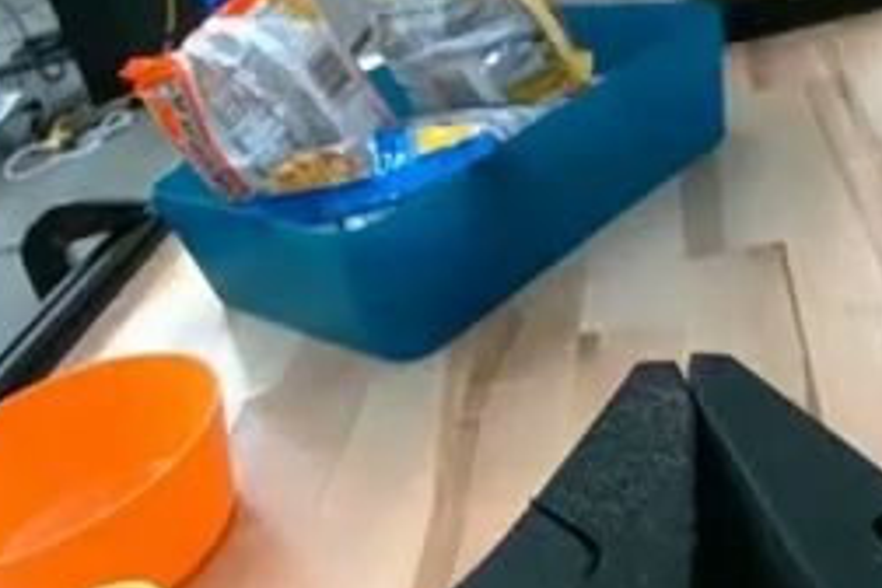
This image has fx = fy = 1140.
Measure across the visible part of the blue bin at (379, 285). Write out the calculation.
Physical size: about 26.8 cm
Edges: (223, 293), (721, 87)
Size in the image = sqrt((721 - 223)^2 + (293 - 87)^2) = 539 px
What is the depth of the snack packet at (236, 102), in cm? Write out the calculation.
Physical size: about 9.8 cm
Edges: (175, 146), (334, 33)
Size in the image = sqrt((334 - 175)^2 + (146 - 33)^2) = 195 px
Distance from the camera = focal length * physical size / size in the image = 1140 * 9.8 / 195 = 57.3 cm
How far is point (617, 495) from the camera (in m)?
0.075
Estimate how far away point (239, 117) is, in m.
0.546
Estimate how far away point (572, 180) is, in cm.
51.7
